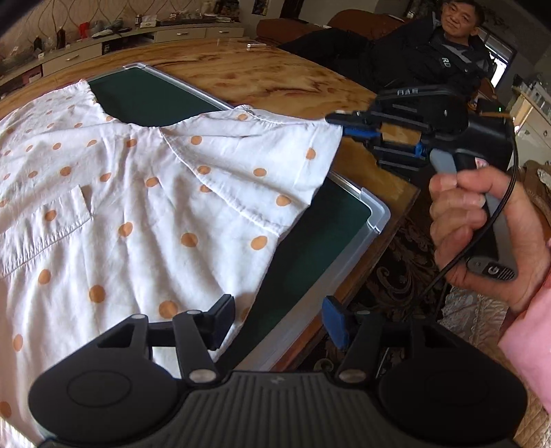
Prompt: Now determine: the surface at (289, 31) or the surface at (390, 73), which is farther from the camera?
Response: surface at (289, 31)

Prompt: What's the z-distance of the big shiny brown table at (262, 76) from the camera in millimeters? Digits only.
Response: 478

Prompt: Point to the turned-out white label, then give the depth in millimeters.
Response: not in the image

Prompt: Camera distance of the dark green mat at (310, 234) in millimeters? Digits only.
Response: 224

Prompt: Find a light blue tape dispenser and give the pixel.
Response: not found

